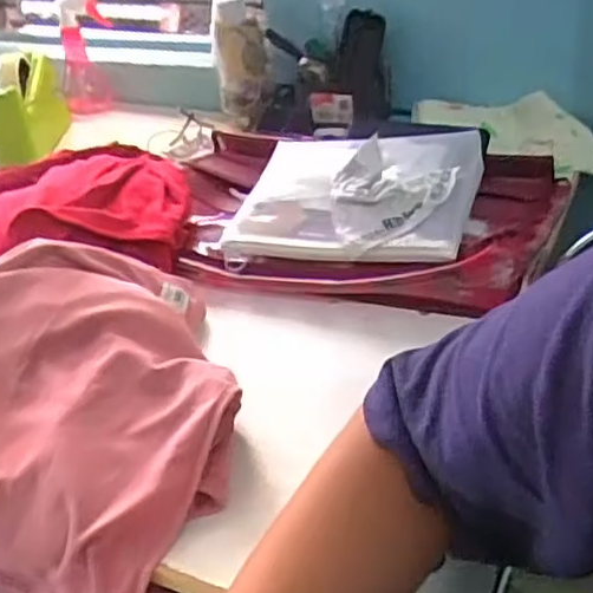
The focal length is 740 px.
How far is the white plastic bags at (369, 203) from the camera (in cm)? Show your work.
Endpoints: (242, 203), (474, 201)
True size ≈ 21.8 cm
Apparent size = sqrt((474 - 242)^2 + (203 - 201)^2) = 232 px
Depth = focal length * true size / apparent size = 740 * 21.8 / 232 = 69.5 cm
